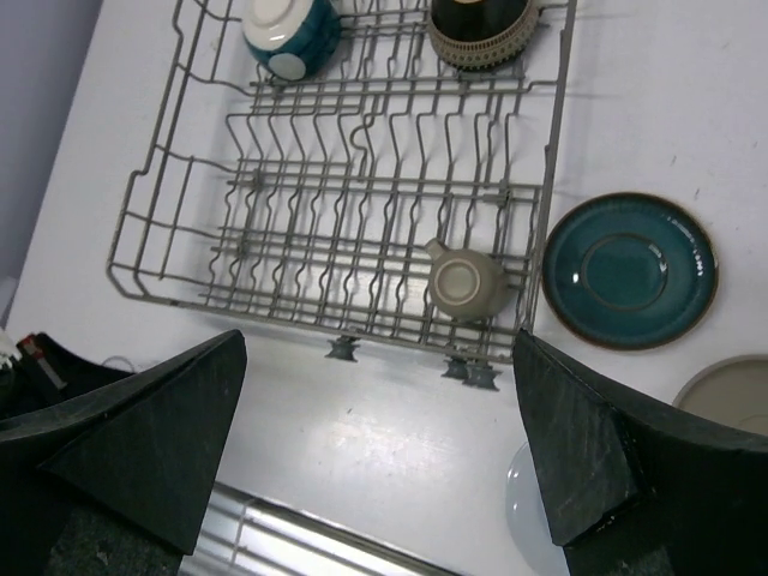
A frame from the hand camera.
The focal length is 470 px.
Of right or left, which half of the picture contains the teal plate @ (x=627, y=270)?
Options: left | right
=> right
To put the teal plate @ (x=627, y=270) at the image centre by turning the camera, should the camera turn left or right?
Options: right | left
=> right
